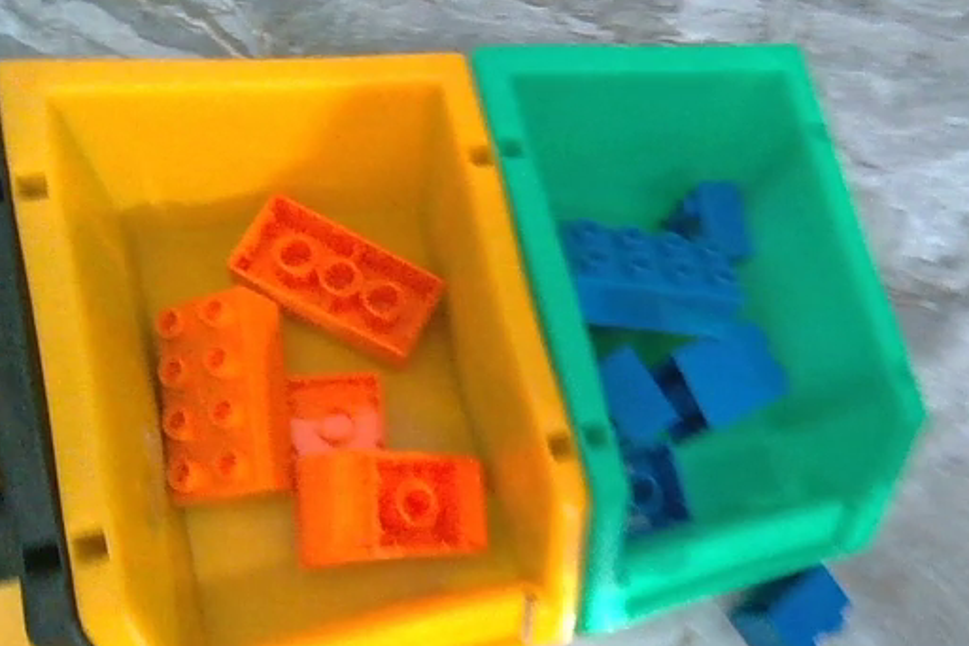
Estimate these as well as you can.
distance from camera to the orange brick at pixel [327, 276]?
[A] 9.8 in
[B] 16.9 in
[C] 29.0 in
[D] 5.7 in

A

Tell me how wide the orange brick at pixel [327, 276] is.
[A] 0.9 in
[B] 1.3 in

B

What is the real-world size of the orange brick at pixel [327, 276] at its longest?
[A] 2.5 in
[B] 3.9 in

A

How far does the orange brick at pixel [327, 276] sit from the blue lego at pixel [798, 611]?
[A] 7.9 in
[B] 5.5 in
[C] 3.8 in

A

